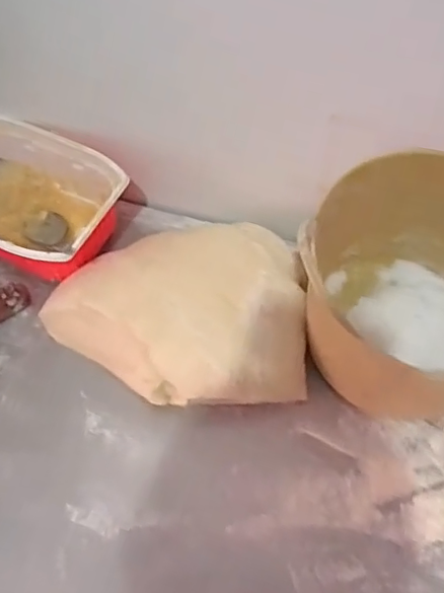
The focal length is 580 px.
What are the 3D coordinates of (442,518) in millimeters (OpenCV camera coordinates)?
(182, 182, 499)

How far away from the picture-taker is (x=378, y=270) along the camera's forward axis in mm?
610

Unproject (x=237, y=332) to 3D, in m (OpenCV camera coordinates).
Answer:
(0.013, 0.031, 0.501)

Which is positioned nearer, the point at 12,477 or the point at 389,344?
the point at 12,477

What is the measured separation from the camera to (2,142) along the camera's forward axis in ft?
2.06

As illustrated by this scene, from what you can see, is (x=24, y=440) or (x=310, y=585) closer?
(x=310, y=585)

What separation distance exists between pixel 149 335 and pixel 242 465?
0.457ft

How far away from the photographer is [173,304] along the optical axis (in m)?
0.50

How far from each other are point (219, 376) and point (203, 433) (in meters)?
0.07

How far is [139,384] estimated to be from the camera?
1.665ft

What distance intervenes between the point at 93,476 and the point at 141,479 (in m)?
0.04

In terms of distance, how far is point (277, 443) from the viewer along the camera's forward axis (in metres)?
0.53

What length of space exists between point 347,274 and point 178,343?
0.692 feet

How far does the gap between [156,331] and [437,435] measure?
26.7 cm

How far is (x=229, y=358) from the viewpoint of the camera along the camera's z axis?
49.2 centimetres

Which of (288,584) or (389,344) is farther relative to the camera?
(389,344)

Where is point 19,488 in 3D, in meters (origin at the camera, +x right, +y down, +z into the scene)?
(-0.171, 0.161, 0.502)

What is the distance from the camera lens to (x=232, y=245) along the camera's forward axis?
21.92 inches

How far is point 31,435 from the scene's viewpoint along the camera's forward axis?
524 millimetres

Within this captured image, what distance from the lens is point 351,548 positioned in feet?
1.59

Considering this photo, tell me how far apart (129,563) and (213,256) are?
26.4 cm
